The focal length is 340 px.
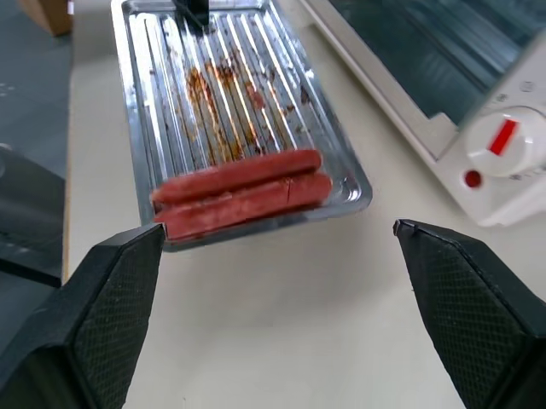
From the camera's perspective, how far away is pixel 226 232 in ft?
0.629

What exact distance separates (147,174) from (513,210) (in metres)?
0.235

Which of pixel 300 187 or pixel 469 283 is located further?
pixel 300 187

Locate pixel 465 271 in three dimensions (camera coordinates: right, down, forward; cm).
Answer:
(4.1, 1.4, 6.9)

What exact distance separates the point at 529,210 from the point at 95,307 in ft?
0.797

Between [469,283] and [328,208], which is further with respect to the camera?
[328,208]

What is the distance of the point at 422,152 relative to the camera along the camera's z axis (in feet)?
0.830

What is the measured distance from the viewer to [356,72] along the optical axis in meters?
0.298

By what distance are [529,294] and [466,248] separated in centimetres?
1.4

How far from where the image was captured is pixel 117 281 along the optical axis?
6.9cm

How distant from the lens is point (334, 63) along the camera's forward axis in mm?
349

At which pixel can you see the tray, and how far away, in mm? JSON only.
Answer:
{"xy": [213, 95], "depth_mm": 278}

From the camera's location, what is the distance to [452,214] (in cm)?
25.4

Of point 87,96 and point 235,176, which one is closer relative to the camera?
point 235,176

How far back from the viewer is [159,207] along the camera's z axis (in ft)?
0.620

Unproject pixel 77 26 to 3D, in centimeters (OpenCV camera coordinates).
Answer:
(-17.9, -16.7, 31.3)

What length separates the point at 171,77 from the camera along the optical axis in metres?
0.280

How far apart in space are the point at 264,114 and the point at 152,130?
0.089m
